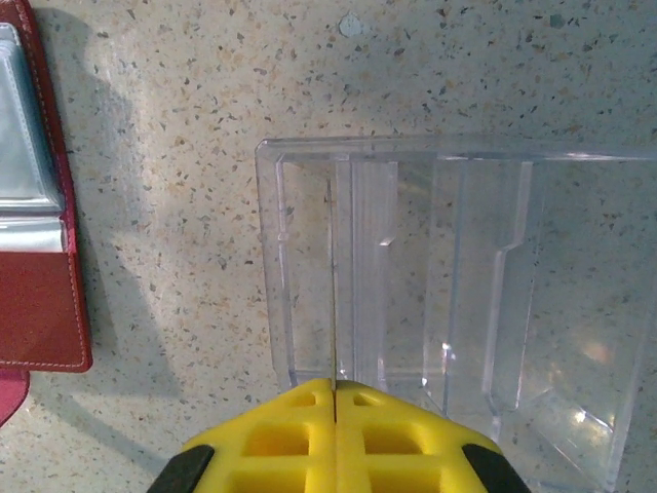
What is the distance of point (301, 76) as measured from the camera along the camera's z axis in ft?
0.493

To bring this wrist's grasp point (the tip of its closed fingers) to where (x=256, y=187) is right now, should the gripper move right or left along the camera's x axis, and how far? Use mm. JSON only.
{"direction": "left", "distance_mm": 32}

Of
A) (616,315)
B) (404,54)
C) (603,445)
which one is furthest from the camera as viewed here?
(603,445)

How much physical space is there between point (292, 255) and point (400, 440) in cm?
11.0

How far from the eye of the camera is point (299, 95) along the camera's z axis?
15.2 centimetres

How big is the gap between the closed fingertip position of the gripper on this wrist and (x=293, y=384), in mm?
102

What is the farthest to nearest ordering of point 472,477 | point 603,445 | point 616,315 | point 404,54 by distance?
point 603,445, point 616,315, point 404,54, point 472,477

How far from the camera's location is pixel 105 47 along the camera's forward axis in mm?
153

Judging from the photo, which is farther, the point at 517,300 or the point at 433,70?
the point at 517,300

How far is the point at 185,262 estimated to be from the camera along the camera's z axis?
17.8cm

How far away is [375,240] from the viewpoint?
0.167 metres

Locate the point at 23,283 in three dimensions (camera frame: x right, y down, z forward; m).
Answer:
(-0.138, 0.015, 0.179)

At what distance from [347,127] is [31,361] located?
181 mm

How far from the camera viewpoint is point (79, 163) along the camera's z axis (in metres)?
0.168

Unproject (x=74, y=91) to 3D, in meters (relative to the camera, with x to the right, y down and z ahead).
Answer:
(-0.102, -0.064, 0.159)

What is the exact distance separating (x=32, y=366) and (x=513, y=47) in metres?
0.246

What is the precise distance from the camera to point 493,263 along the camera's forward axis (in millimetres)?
166

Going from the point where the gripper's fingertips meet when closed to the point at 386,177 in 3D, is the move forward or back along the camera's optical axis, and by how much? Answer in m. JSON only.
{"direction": "forward", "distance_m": 0.066}

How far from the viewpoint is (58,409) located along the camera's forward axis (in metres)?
0.211

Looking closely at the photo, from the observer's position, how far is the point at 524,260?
16.4cm

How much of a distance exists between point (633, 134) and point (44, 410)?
0.301m

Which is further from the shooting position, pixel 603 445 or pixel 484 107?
pixel 603 445

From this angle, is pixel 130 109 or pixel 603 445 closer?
pixel 130 109

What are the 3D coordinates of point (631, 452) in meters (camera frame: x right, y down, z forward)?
(0.142, 0.095, 0.188)

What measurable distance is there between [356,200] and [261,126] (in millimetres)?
48

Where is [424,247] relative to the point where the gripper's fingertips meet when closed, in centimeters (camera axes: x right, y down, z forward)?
(3.8, -3.6, 7.3)

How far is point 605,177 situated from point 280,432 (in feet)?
0.498
